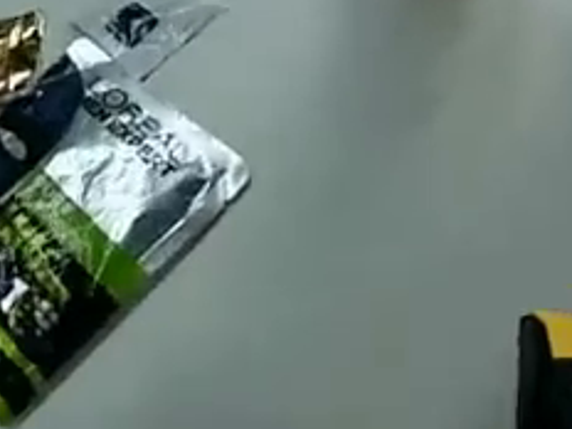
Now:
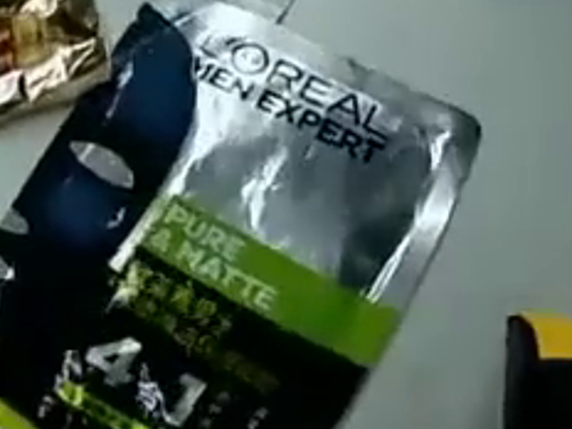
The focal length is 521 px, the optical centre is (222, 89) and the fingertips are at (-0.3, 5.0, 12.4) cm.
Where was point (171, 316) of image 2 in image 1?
[21, 241]
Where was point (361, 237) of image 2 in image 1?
[144, 221]
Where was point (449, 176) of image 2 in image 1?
[218, 195]
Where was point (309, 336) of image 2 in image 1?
[94, 275]
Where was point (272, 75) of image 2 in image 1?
[124, 110]
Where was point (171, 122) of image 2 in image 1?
[56, 126]
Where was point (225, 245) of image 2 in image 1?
[62, 206]
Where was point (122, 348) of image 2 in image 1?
out of view
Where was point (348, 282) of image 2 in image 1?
[127, 248]
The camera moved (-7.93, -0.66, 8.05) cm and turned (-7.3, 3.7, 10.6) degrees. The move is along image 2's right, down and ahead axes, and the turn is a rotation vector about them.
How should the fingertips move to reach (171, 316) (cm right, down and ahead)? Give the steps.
Same point in image 1: (21, 241)
Lens distortion: too large to triangulate
Depth ≈ 13.8 cm
Right of the camera ≈ -1.5 cm
Down from the camera ≈ 6.5 cm
Offset = (right, down, depth) - fingertips = (-1.5, 6.5, 13.8) - (-0.3, 5.0, 12.4) = (-1.2, 1.5, 1.4) cm
Between the fingers? maybe
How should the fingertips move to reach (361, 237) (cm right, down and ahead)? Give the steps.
Same point in image 1: (144, 221)
Lens distortion: small
Corrected for the turn = (144, 221) rotated by (7.3, -3.7, -10.6) degrees = (131, 168)
Disparity in x = 131 - 361 = -230 px
Pixels from centre = 131 - 222 = -91 px
Depth = (focal length * move right - pixels from centre * move ahead) / disparity = (521 * (-7.93) - (-91) * 8.05) / (-230) = (-4131.53 - (-732.55)) / (-230) = -3398.98 / (-230) = 14.8 cm
Right of the camera ≈ 4.2 cm
Down from the camera ≈ 4.5 cm
Offset = (right, down, depth) - fingertips = (4.2, 4.5, 14.8) - (-0.3, 5.0, 12.4) = (4.5, -0.5, 2.4) cm
Between the fingers? no
